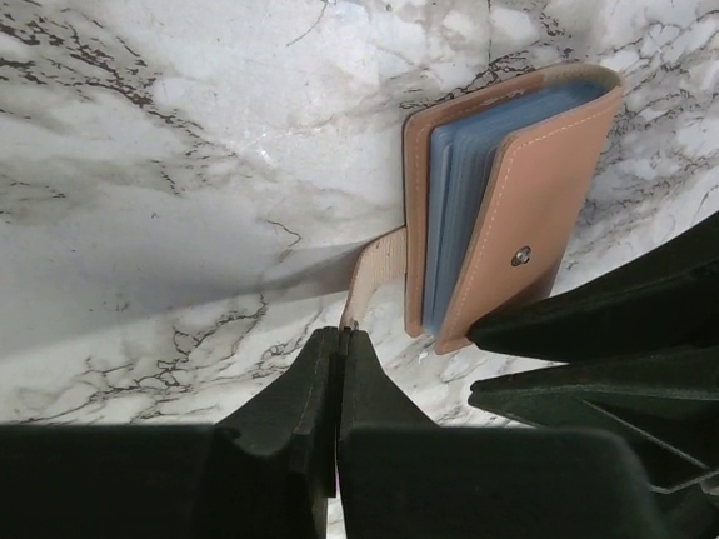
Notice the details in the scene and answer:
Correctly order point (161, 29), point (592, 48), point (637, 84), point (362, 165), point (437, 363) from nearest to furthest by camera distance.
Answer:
point (161, 29)
point (362, 165)
point (592, 48)
point (637, 84)
point (437, 363)

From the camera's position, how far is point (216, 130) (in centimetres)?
12.3

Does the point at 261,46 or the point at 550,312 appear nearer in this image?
the point at 261,46

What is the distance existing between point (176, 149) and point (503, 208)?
0.092 m

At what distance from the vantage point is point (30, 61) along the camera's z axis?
0.314ft

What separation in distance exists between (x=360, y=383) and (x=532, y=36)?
0.131m

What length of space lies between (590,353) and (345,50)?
0.471ft

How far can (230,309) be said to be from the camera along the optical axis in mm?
157

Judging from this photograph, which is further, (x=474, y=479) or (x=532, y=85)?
(x=532, y=85)

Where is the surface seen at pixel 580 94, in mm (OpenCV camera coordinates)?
(73, -57, 160)

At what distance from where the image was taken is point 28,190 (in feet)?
0.353

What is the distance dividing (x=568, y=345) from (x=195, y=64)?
16.0 cm

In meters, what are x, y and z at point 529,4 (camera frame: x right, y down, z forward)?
(0.053, -0.083, 0.154)

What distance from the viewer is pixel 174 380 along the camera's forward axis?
161mm

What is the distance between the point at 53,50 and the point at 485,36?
117mm

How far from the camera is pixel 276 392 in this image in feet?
0.309

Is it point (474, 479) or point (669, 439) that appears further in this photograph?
point (669, 439)

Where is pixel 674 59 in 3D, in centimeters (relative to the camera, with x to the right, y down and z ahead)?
(13.9, -9.3, 21.4)

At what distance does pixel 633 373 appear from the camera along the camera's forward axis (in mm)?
151

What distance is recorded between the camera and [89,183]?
11.4 cm

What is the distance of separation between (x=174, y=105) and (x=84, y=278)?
1.97 inches

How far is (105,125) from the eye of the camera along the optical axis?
109 mm

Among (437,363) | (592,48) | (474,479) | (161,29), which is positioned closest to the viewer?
(474,479)
